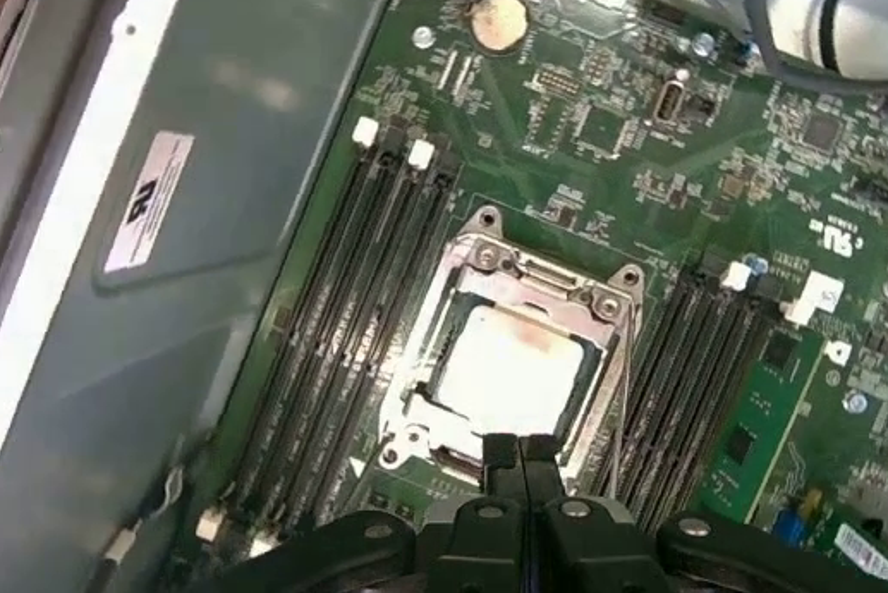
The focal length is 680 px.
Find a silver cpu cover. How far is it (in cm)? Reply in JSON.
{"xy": [516, 349], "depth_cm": 23.9}
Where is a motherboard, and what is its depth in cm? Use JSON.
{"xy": [577, 229], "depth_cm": 24.7}
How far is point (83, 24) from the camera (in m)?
0.098
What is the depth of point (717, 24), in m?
0.245
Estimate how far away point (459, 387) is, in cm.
24.0
